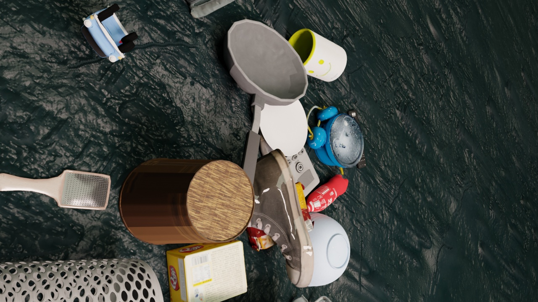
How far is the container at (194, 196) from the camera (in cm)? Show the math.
Endpoints: (119, 201), (253, 201)
Physical size ≈ 18.5 cm
Size in the image = 253 - 119 = 134 px
Focal length ≈ 390 px
Depth = focal length · physical size / size in the image = 390 · 18.5 / 134 = 53.8 cm
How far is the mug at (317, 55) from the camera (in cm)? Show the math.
Endpoints: (288, 40), (344, 70)
Physical size ≈ 13.2 cm
Size in the image = √((344 - 288)² + (70 - 40)²) = 64 px
Depth = focal length · physical size / size in the image = 390 · 13.2 / 64 = 80.4 cm
